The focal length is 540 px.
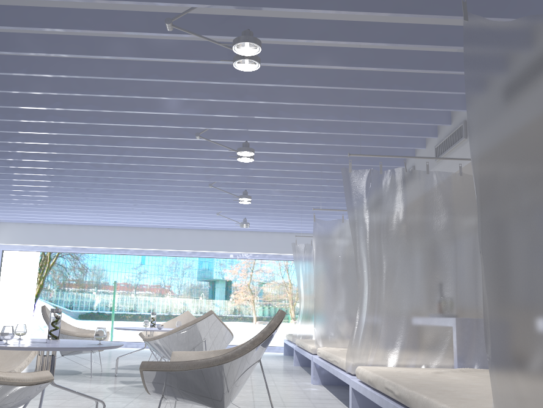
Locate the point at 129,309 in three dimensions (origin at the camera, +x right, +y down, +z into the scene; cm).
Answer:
(-333, 247, 1264)

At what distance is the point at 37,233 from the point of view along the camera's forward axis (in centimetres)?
1114

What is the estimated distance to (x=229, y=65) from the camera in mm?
4167

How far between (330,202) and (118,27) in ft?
17.5

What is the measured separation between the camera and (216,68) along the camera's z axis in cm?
416

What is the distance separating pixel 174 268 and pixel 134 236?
76.7 inches

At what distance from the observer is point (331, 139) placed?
5.56 metres

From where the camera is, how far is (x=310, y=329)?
8300mm

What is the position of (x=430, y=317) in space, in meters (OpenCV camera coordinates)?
(1.18, 0.84, 4.04)

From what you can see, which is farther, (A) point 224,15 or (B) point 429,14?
(A) point 224,15

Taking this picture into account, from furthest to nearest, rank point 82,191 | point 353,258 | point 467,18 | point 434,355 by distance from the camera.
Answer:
1. point 82,191
2. point 353,258
3. point 434,355
4. point 467,18

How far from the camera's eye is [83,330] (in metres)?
6.62

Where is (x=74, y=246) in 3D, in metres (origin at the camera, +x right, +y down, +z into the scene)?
(-4.07, 0.87, 11.12)

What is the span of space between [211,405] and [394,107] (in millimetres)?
2856

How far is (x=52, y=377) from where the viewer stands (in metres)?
2.19

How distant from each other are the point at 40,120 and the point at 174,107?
4.46 ft

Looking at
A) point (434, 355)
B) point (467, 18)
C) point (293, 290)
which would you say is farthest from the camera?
point (293, 290)

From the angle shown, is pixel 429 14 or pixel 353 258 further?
pixel 353 258

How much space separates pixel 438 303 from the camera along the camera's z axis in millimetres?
4052

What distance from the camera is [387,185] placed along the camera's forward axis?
4204 mm

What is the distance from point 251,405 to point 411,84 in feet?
9.39

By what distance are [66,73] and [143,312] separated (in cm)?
937

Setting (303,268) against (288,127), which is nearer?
(288,127)
